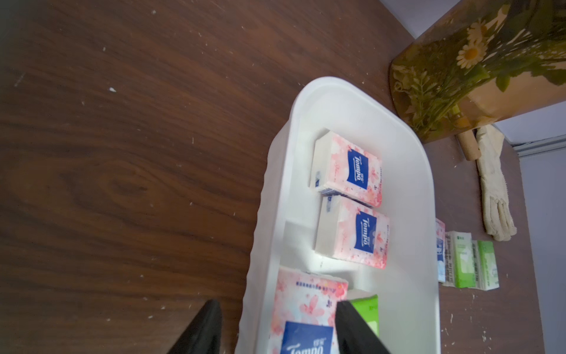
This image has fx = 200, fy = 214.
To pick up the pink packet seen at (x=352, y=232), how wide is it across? 2.0 inches
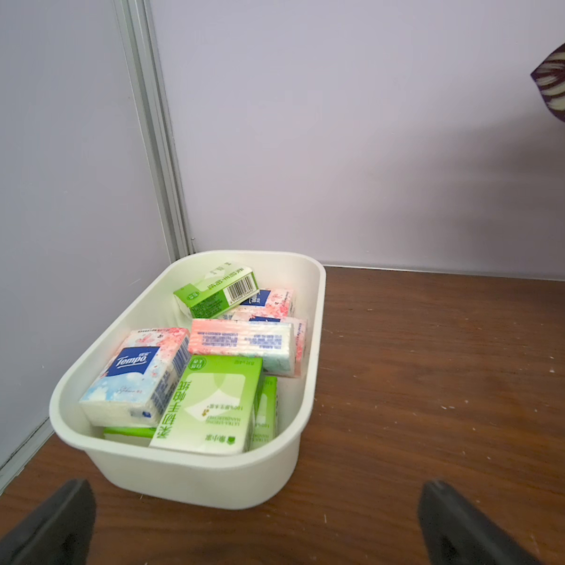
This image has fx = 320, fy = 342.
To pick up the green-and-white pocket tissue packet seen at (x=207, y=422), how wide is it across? 2.1 inches
